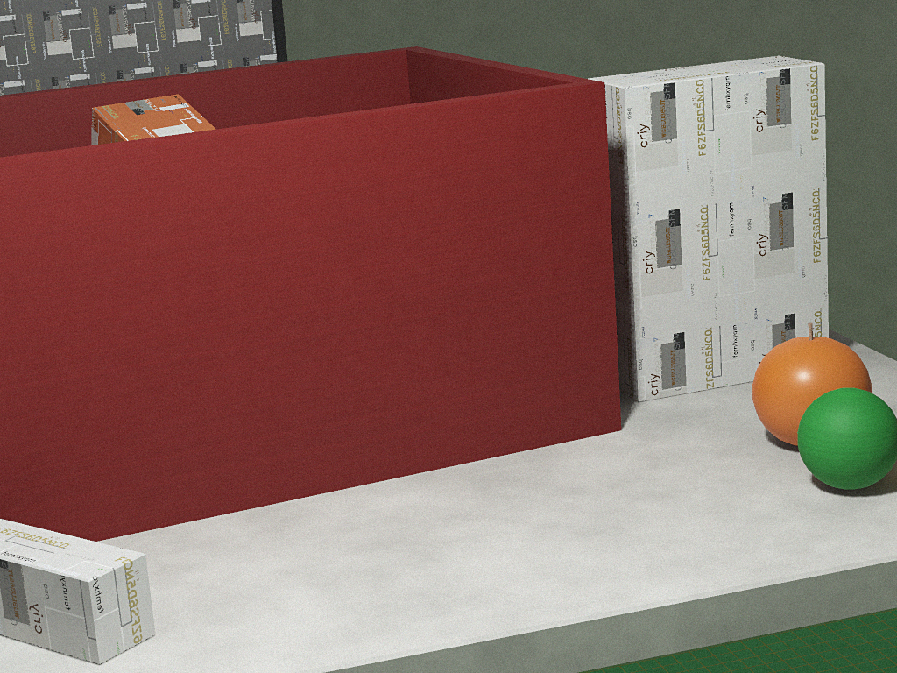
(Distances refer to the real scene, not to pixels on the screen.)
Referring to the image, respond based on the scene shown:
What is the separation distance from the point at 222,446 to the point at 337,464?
0.073 metres

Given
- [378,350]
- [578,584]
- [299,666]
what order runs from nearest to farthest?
1. [299,666]
2. [578,584]
3. [378,350]

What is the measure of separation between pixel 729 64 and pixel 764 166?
77mm

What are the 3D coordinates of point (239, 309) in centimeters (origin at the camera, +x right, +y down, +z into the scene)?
(-11.8, -1.5, 100.5)

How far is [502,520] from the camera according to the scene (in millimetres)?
989

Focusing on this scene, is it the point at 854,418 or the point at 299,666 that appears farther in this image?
the point at 854,418

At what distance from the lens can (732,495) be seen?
39.38 inches

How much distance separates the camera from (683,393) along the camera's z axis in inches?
46.64

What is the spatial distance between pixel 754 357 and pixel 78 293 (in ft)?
1.539

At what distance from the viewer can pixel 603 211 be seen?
108.4 cm

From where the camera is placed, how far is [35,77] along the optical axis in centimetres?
143.2

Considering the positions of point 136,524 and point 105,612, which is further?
point 136,524

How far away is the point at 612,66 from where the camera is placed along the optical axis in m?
3.969

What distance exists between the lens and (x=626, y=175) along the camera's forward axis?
3.728 ft

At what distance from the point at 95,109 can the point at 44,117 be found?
0.081 metres

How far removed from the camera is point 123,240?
97.0 centimetres

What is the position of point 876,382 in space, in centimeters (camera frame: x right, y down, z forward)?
(28.4, 3.1, 118.1)
